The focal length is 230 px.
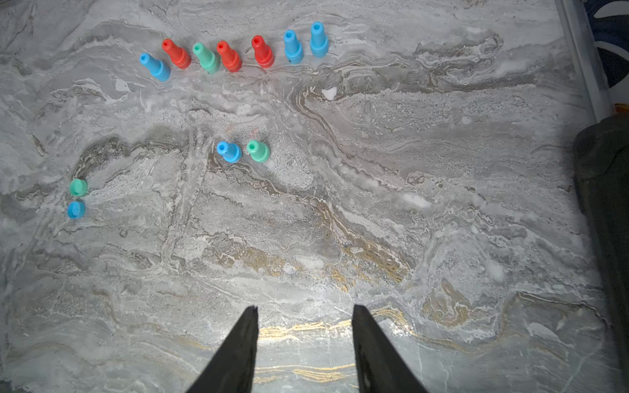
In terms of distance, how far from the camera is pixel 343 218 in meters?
0.30

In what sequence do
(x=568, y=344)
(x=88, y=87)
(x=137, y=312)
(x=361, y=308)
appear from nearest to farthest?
(x=361, y=308) → (x=568, y=344) → (x=137, y=312) → (x=88, y=87)

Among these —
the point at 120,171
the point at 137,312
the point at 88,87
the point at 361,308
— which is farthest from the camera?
the point at 88,87

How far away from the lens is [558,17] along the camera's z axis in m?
0.29

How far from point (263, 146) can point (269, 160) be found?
0.077 feet

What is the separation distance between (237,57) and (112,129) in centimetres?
24.1

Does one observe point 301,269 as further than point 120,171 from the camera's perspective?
No

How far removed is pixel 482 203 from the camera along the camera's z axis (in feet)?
0.92

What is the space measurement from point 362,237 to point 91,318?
0.42 m

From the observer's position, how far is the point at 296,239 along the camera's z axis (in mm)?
305

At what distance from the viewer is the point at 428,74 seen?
30.2cm

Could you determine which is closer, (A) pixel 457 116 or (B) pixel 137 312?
(A) pixel 457 116

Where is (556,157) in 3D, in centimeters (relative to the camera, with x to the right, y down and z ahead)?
(28.4, -4.2, 27.3)

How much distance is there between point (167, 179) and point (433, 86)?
402 millimetres

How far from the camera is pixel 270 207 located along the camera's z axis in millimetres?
314

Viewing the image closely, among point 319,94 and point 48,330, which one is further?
point 48,330

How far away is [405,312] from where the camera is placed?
279 mm

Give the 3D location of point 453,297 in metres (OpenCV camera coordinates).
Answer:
(0.164, 0.111, 0.274)

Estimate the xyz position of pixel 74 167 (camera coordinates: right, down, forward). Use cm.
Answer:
(-40.6, -4.6, 36.6)

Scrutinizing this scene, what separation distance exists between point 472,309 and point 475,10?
0.35 meters

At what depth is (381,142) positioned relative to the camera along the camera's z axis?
30.2cm

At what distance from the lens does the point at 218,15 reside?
1.171 ft
